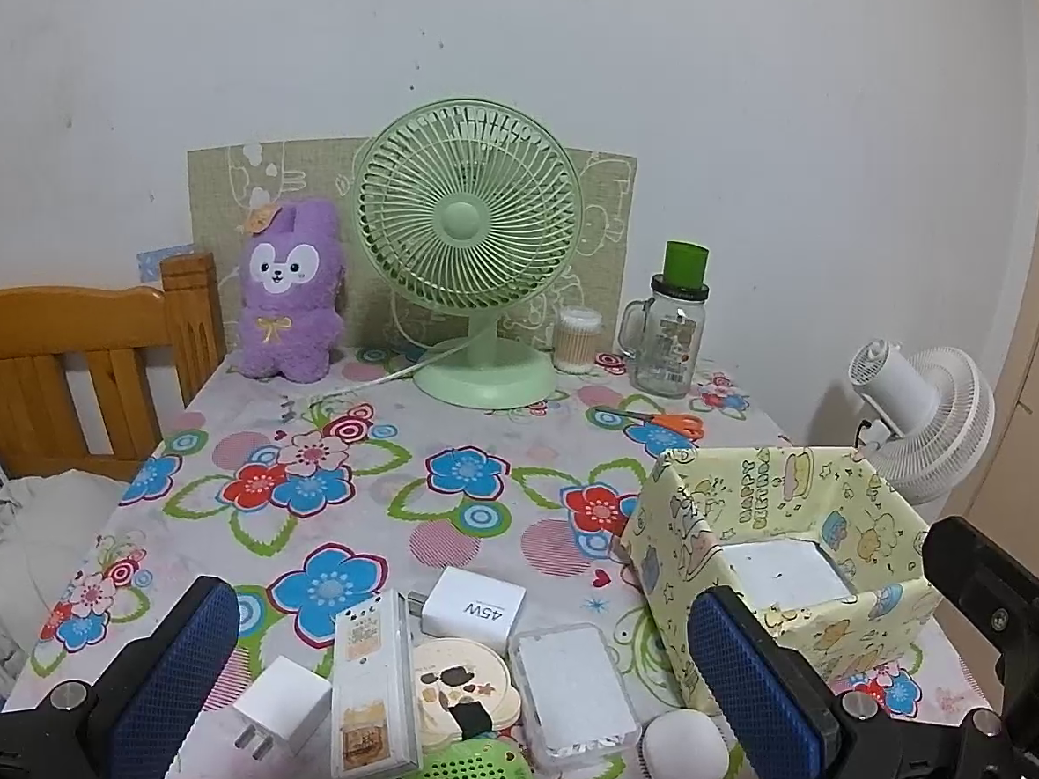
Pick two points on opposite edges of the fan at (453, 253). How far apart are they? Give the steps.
Actual span ≈ 19.8 cm
Endpoints: (366, 253), (571, 253)
Apparent span = 571 - 366 = 205 px
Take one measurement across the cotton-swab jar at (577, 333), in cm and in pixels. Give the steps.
Actual span ≈ 8.6 cm
Endpoints: (573, 372), (581, 306)
Apparent span = √((581 - 573)² + (372 - 306)²) = 66 px
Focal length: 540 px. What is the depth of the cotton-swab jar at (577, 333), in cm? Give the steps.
Distance from the camera = focal length × actual span / apparent span = 540 × 8.6 / 66 = 70.4 cm
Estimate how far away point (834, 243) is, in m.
0.689
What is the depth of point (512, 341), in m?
0.710
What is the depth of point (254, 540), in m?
0.397
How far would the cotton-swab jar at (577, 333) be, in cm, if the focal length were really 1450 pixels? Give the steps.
Distance from the camera = focal length × actual span / apparent span = 1450 × 8.6 / 66 = 188.9 cm
